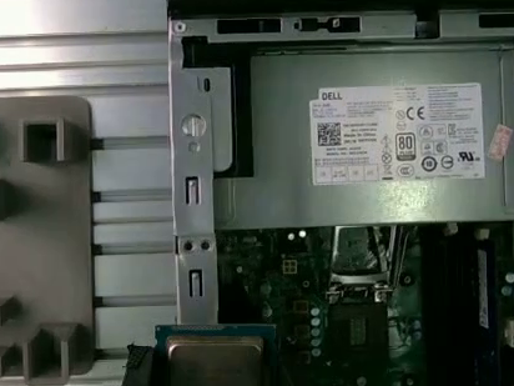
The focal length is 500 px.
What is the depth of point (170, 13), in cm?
20.4
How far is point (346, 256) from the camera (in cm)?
35.8
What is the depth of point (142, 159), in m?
0.372
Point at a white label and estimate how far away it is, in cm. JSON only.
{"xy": [418, 131], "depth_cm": 21.7}
